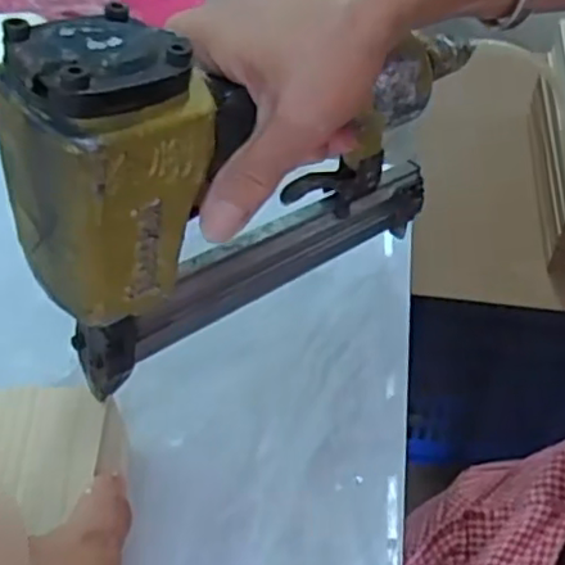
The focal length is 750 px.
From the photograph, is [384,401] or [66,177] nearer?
[66,177]

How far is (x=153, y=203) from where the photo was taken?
26.0cm

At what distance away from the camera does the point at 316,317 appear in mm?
455

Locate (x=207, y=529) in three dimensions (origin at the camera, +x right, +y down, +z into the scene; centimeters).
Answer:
(-3.4, 11.5, 38.1)

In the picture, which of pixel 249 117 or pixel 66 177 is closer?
pixel 66 177

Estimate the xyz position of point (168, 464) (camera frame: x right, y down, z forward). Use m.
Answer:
(-0.056, 0.090, 0.405)

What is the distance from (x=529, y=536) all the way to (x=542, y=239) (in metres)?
0.520

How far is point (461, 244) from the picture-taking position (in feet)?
2.776

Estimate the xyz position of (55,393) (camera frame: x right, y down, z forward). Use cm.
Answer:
(-10.0, 4.7, 35.8)

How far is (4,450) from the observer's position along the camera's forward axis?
34.8 centimetres

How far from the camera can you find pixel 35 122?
0.767ft

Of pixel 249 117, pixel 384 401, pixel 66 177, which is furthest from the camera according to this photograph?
pixel 384 401

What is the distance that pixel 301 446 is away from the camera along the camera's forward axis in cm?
40.4

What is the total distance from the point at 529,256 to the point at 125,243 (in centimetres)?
66.0

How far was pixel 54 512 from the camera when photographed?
13.35 inches

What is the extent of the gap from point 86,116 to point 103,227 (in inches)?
1.59

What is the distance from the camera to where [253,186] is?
0.956ft

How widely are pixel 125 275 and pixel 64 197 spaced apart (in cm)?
4.3

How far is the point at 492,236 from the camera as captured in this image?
0.845m

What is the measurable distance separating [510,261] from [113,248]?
0.657 meters

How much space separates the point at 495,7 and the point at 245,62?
117mm

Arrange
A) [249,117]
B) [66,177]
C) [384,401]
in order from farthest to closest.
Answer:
[384,401] → [249,117] → [66,177]
